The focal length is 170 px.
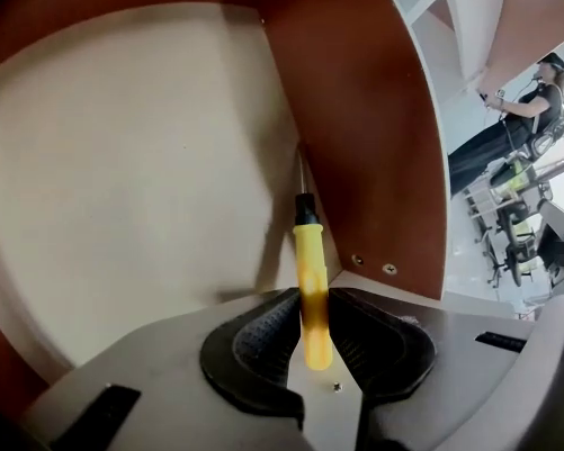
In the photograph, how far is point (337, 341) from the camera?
9.3 cm

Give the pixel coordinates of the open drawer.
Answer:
(117,179)

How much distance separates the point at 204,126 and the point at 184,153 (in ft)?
0.066

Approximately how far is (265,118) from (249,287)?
12.0cm

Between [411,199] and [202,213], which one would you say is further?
[202,213]

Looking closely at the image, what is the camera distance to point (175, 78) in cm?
7.2

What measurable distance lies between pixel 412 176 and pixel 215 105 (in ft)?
0.403

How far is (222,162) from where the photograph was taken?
9.9 centimetres

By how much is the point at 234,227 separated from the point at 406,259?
11.7cm

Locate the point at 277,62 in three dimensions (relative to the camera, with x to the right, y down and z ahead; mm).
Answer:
(-9, -128, 101)

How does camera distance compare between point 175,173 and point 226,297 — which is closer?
point 175,173

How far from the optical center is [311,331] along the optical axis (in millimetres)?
105

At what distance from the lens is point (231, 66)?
0.088 m

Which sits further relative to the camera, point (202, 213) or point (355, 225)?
point (355, 225)

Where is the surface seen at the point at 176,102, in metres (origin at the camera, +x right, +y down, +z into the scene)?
(-0.063, -0.067, 0.077)

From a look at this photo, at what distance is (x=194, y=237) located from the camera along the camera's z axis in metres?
0.097

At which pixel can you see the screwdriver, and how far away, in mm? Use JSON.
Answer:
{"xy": [312, 289], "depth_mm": 105}

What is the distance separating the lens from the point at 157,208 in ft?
0.274

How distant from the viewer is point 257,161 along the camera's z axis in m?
0.111
